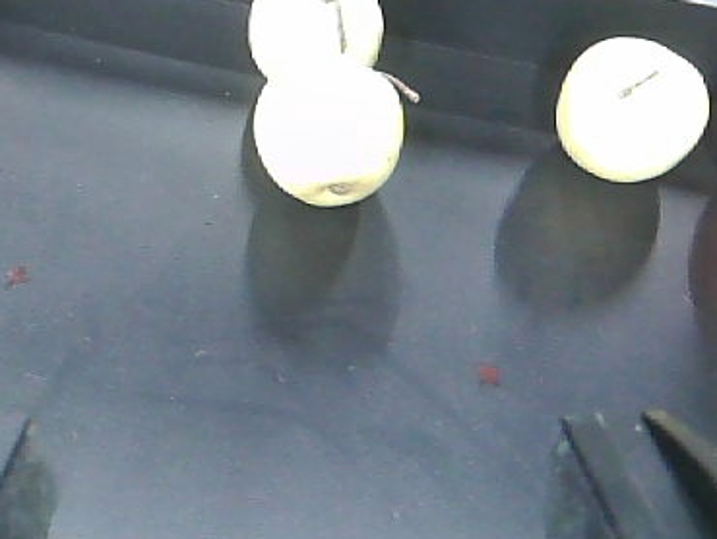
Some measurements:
Relative to the camera, pixel x=537, y=126 sits at a depth of 615mm.
Pixel x=235, y=317 and pixel x=405, y=415 are 100mm apart.
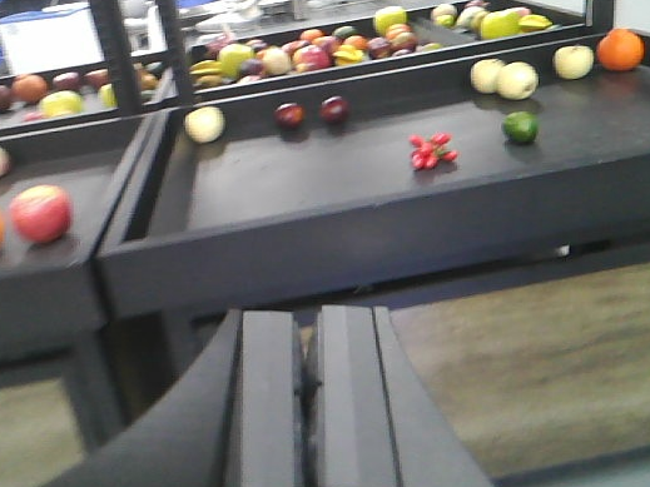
Relative to the camera, pixel x=257, y=268 sits at a depth of 832mm.
Pixel x=392, y=80 and pixel x=542, y=447 are 839mm apart.
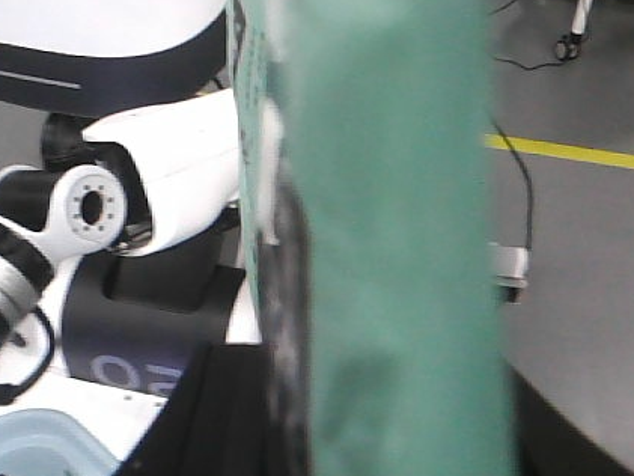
Relative to the camera, pixel x=154, y=180 sits at a depth of 478mm.
Pixel x=154, y=180 and pixel x=151, y=437 are 400mm apart.
